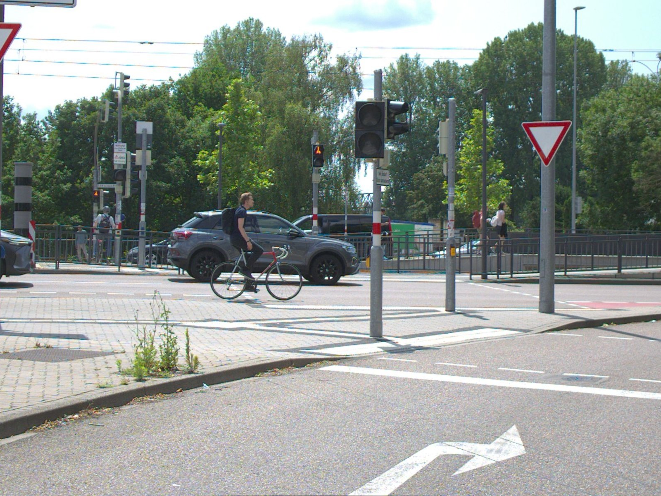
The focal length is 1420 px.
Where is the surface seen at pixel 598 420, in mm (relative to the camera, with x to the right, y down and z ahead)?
(2204, 1414, 11704)

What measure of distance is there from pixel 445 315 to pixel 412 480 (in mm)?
14610

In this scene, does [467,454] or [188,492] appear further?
[467,454]

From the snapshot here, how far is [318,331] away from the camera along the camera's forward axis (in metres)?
19.6

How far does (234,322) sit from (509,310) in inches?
234

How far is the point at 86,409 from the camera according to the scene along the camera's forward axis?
10.6m

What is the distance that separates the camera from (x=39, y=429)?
991 cm

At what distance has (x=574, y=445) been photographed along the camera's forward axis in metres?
10.4

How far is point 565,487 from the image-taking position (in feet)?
28.5

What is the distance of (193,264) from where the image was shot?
30151 millimetres

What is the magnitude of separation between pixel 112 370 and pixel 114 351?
2.08m

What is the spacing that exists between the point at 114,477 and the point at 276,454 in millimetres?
1406

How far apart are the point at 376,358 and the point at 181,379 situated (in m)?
4.12

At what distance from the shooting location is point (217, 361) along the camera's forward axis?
1434 cm

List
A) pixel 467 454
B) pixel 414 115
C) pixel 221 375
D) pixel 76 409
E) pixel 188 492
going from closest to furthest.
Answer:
pixel 188 492
pixel 467 454
pixel 76 409
pixel 221 375
pixel 414 115

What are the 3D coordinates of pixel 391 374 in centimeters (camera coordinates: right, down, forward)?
(63, 129, 1462)

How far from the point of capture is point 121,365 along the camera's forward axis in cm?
1369

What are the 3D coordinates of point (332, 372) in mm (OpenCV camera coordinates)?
(20, 1267, 14540)

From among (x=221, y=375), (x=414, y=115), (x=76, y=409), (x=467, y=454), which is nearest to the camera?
(x=467, y=454)

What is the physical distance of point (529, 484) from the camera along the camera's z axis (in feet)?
28.5

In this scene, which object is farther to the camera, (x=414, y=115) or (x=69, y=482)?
(x=414, y=115)

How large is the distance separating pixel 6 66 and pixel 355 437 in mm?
10955

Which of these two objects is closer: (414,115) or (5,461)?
(5,461)
